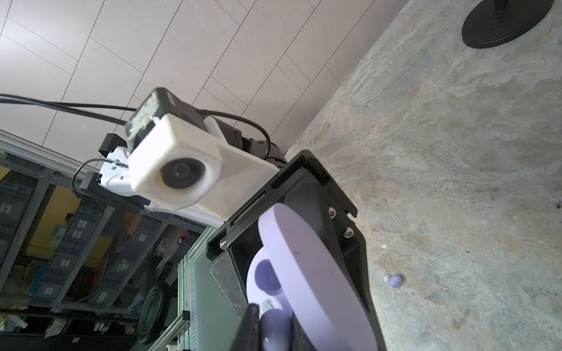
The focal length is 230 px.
* **3D dist the point at (409,261) to the point at (78,127):** 81.7 cm.
* **larger camera distance the point at (409,261) or the point at (379,211):** The point at (379,211).
* **distant one of the point at (338,231), the point at (535,262):** The point at (535,262).
* **the point at (259,234) to the point at (379,211) straight line:** 37.5 cm.
* **closer to camera (the point at (259,234) vs the point at (318,323)):** The point at (318,323).
* **depth at the point at (78,127):** 58.7 cm.
